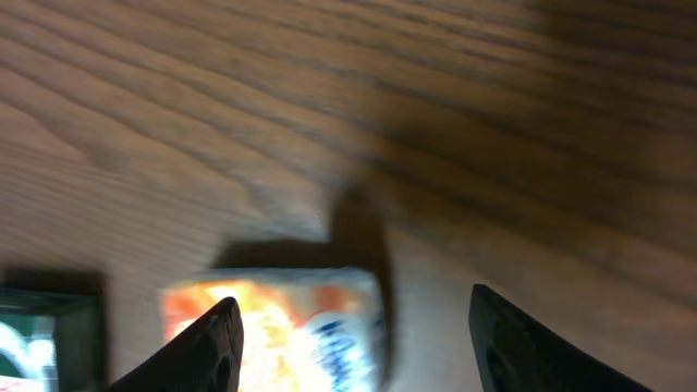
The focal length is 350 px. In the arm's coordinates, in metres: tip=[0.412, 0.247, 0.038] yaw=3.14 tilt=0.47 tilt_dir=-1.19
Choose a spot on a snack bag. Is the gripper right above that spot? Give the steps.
Snack bag: at (310, 309)
Where the gripper would land: (361, 294)
Gap right in the image ≈ -0.016 m
Gap up in the image ≈ -0.005 m
Image right, in the arm's axes = (cos(yaw), sin(yaw)) = (cos(3.14), sin(3.14)) = (-1.000, 0.002)
Image up, in the arm's axes = (-sin(yaw), cos(yaw)) = (-0.002, -1.000)
Move = gap right × image right + gap up × image up = -0.016 × (-1.000, 0.002) + (-0.005) × (-0.002, -1.000) = (0.016, 0.005) m
New position = tip + move = (0.412, 0.247) + (0.016, 0.005) = (0.428, 0.252) m
Distance to move = √(0.016² + 0.005²) = 0.017 m
Lined up (within 0.02 m)? 0.017 < 0.02, so yes
